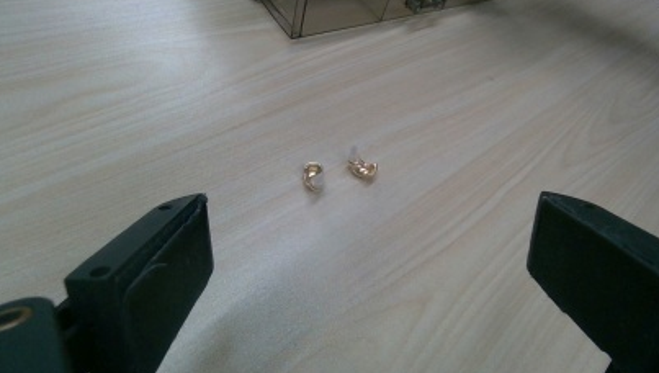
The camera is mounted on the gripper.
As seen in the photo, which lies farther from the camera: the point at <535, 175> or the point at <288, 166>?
The point at <535, 175> is further.
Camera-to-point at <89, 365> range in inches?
Looks like 2.3 inches.
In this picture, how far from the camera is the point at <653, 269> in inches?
2.3 inches from the camera.
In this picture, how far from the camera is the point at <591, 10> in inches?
15.0 inches from the camera.
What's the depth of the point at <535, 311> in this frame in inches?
Maybe 6.2 inches.
